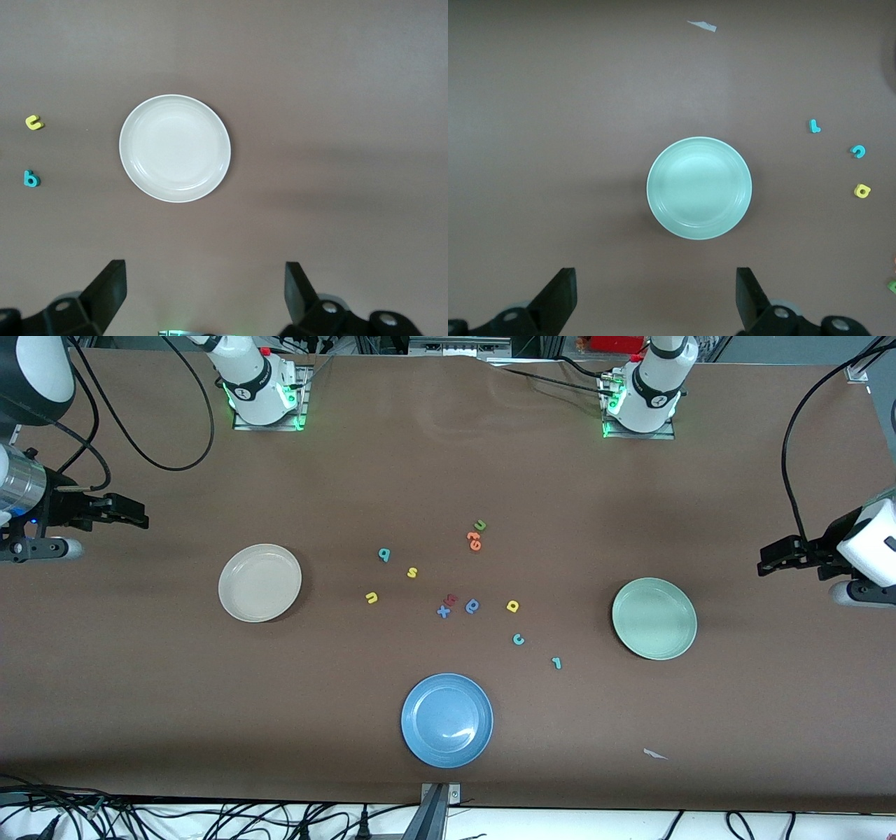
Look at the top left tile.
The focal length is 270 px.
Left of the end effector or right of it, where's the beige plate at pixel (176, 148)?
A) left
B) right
A

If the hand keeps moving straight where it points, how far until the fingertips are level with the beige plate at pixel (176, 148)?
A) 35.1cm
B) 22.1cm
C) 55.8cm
A

